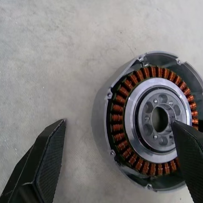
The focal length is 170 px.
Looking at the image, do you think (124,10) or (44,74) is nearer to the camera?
(44,74)

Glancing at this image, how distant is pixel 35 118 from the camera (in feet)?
0.317

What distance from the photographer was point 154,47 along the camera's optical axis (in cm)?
15.4

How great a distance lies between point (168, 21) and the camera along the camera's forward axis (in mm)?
170

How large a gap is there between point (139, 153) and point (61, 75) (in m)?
0.071

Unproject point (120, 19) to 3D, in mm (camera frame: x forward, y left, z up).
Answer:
(140, -16, 69)

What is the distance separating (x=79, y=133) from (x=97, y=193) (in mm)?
40

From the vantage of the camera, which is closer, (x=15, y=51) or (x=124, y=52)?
(x=15, y=51)

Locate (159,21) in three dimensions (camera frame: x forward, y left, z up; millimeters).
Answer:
(164, -57, 79)

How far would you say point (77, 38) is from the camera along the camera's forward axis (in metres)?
0.118

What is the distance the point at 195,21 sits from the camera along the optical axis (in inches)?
7.57

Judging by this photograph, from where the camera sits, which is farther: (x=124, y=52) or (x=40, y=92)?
(x=124, y=52)

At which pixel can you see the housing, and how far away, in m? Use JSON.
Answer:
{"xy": [154, 120], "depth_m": 0.114}

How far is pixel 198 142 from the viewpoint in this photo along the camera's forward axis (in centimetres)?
7.6

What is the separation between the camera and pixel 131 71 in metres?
0.112

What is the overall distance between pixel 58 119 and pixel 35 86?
2.4 centimetres

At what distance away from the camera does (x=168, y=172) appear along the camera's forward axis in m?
0.110

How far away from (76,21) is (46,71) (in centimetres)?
4.6
